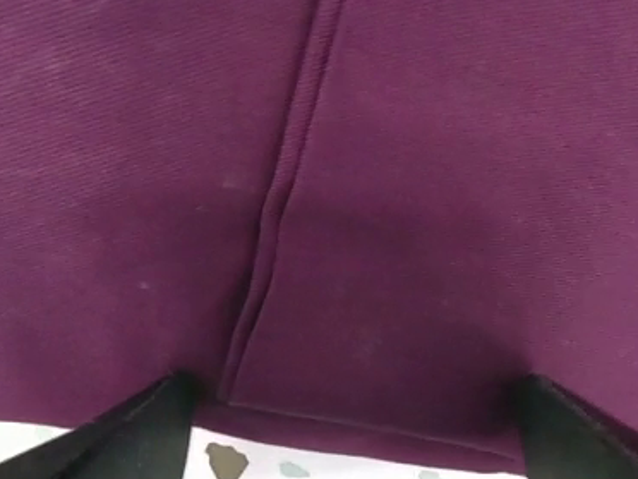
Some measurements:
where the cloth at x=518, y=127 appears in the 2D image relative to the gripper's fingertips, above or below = above
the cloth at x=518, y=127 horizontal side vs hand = right
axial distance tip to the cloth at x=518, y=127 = 1.7cm
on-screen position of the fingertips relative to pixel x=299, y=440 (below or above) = above
